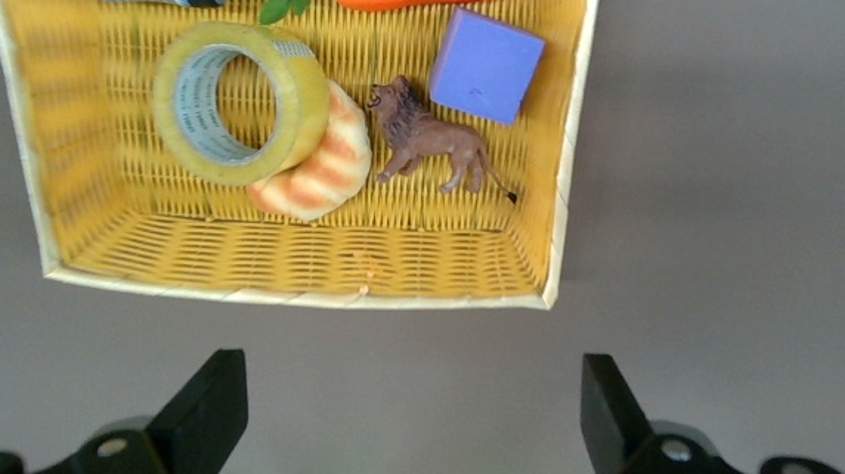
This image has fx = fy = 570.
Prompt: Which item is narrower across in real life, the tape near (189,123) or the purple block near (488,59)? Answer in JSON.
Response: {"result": "purple block"}

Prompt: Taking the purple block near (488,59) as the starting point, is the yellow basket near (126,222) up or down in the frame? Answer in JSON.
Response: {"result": "down"}

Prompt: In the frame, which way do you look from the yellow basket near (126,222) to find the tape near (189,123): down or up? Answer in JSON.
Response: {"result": "up"}

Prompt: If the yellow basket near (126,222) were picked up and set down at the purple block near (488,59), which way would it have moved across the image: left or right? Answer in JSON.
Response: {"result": "right"}

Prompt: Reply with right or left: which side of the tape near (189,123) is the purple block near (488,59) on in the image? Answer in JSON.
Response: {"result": "right"}

